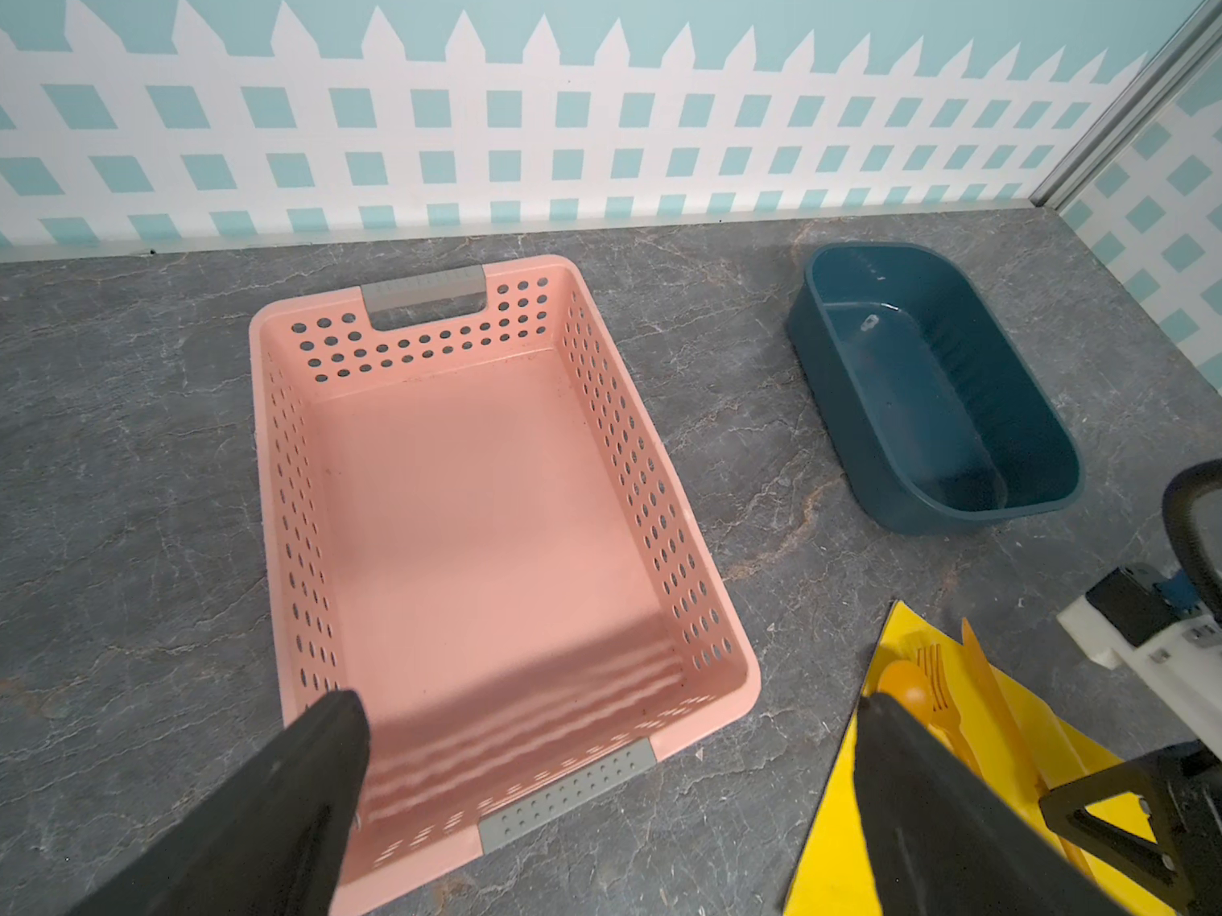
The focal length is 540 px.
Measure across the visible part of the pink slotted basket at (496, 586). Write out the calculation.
Physical span ≈ 29.7 cm
Opposite edges: (419, 276), (551, 818)
Apparent span = √((551 - 419)² + (818 - 276)²) = 558 px
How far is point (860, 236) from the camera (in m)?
0.600
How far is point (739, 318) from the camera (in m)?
0.508
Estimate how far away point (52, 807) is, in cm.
26.7
